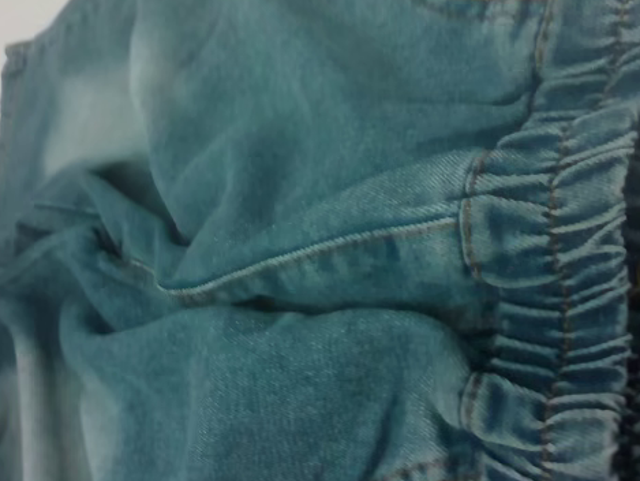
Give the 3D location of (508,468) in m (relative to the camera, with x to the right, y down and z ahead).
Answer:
(0.046, 0.056, 0.204)

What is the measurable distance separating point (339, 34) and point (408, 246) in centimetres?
10.2

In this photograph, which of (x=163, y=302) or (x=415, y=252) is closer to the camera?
(x=415, y=252)

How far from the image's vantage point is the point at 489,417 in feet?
0.69

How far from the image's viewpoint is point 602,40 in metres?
0.23

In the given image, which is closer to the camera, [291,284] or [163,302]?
[291,284]

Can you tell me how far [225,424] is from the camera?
275mm

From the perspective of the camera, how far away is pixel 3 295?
1.412 ft

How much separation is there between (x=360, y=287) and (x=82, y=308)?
0.594 feet

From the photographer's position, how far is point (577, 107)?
8.75 inches

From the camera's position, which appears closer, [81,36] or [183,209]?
[183,209]

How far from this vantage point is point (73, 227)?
1.293ft

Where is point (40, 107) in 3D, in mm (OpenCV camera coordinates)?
(-173, -82, 514)

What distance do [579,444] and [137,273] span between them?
22.4 centimetres

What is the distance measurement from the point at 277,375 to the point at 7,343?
0.22m

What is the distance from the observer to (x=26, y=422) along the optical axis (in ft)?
1.24

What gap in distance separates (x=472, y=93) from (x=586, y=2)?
0.04 m

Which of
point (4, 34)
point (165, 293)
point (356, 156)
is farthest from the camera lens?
point (4, 34)

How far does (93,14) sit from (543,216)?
35.3 cm

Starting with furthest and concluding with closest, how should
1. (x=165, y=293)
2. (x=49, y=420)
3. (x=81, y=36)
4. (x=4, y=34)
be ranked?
(x=4, y=34), (x=81, y=36), (x=49, y=420), (x=165, y=293)

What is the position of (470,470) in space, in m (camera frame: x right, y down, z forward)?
(0.039, 0.060, 0.214)

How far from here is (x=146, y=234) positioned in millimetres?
362

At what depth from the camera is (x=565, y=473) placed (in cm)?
19.4
